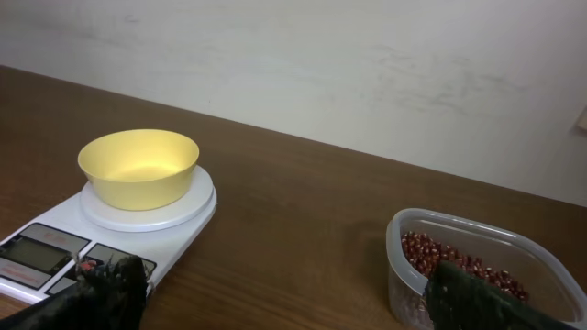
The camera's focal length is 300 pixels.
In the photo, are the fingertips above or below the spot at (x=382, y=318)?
above
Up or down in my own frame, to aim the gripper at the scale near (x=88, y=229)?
down
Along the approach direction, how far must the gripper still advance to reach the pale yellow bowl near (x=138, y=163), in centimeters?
roughly 26.3 cm
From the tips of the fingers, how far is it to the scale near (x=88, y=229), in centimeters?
roughly 29.0 cm
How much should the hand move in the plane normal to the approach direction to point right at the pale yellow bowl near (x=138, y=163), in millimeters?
192 mm left, 81 mm down
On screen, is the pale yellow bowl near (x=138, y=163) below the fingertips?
no
